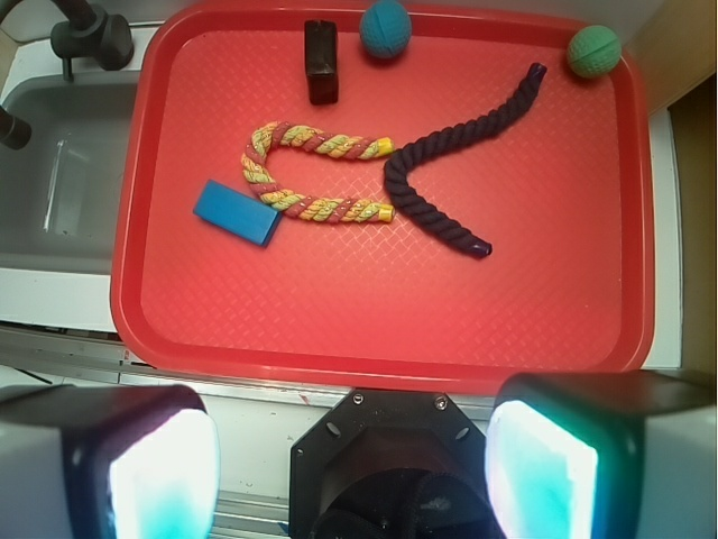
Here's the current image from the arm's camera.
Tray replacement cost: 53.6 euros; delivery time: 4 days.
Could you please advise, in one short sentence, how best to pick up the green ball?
Please grip it gently around its middle so that it doesn't roll away.
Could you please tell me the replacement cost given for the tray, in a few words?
53.6 euros
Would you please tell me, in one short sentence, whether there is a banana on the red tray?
No, there is no banana on the red tray.
In this picture, how far from the camera is the black box seen at (x=322, y=62)? [cm]
26.3 cm
So how far is point (x=506, y=85) from the black box seen at (x=322, y=62)? [cm]
15.5 cm
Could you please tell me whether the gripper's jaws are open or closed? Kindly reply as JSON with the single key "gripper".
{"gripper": "open"}
